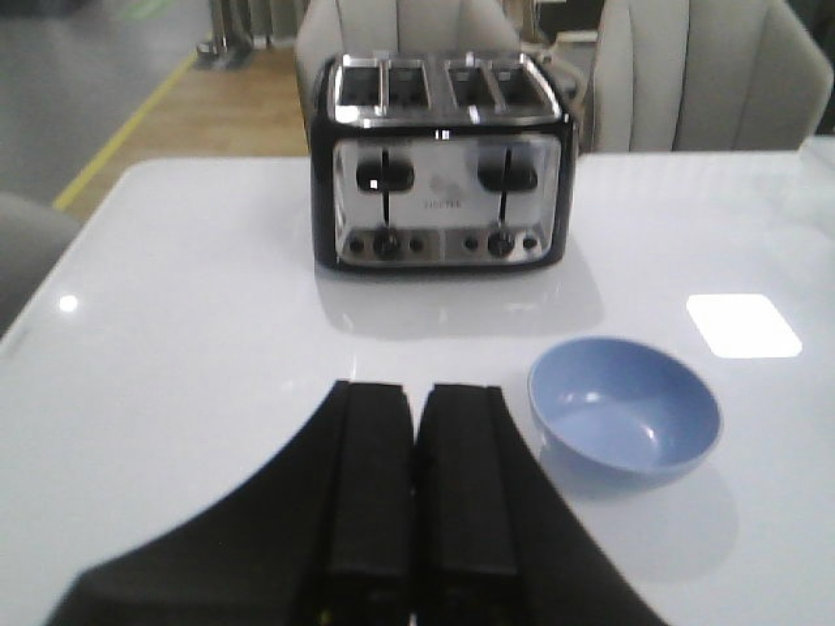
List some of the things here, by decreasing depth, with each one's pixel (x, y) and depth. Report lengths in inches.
1. beige chair: [668, 74], 53.8 in
2. beige chair: [33, 236], 27.9 in
3. black and silver toaster: [432, 161], 23.4 in
4. blue bowl: [617, 404], 20.6 in

